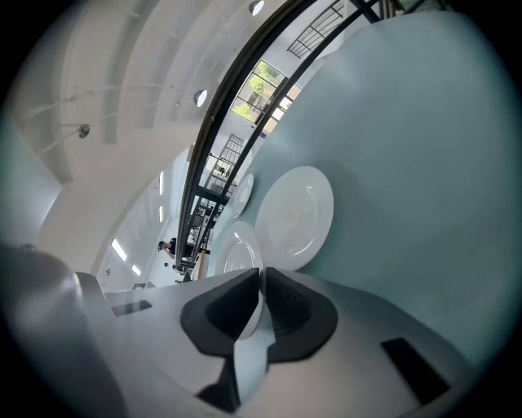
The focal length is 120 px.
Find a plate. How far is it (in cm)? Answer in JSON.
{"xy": [241, 195], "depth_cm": 41.9}
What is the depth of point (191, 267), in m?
1.598
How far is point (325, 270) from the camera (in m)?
0.105
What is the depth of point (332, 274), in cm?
9.7
